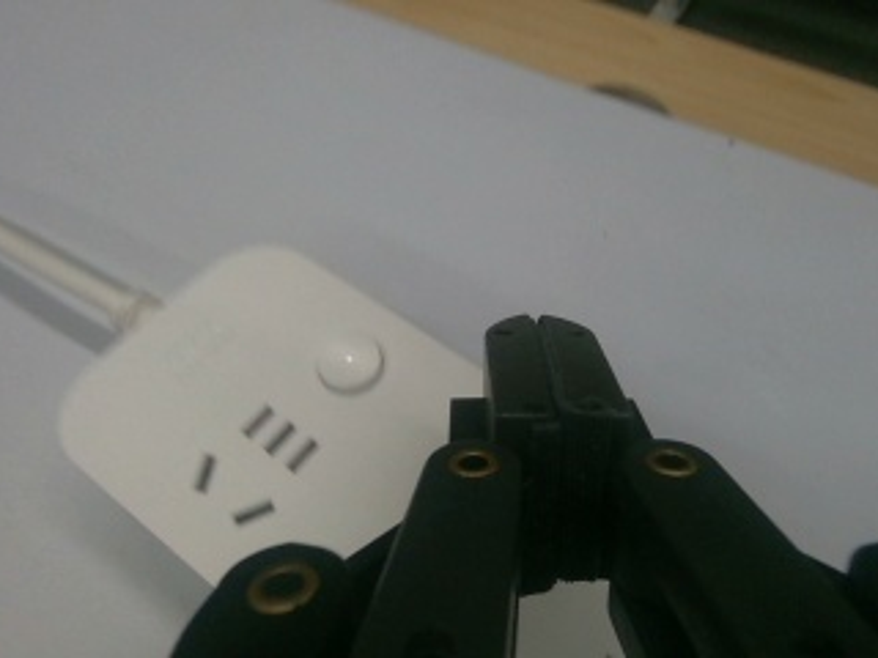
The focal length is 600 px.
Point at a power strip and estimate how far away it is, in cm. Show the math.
Location: (256, 418)
Edge pixels: (160, 539), (370, 299)
Size in the image = √((370 − 160)² + (539 − 299)²) = 319 px
Actual size ≈ 6.6 cm
Depth = focal length × actual size ÷ size in the image = 600 × 6.6 ÷ 319 = 12.4 cm
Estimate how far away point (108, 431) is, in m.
0.124
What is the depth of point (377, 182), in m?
0.211
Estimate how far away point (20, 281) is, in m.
0.178
